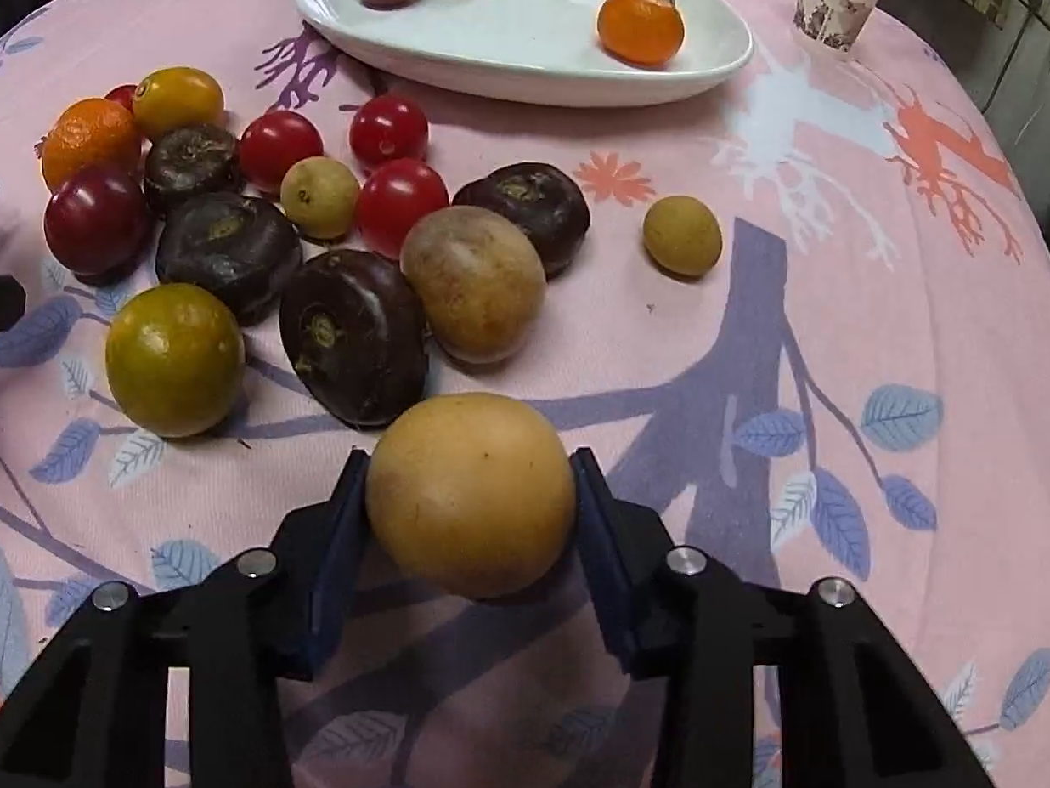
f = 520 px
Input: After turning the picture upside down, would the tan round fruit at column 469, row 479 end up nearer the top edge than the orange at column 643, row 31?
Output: yes
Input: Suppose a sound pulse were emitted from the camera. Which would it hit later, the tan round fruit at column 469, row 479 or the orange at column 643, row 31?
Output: the orange
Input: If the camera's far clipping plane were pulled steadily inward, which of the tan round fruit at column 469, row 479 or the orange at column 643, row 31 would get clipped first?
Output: the orange
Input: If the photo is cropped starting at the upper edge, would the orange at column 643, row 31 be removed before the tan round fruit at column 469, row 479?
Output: yes
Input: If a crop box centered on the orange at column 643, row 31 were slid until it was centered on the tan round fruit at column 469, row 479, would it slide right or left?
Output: left
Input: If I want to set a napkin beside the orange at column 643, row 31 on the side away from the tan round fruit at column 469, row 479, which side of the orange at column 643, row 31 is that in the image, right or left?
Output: right
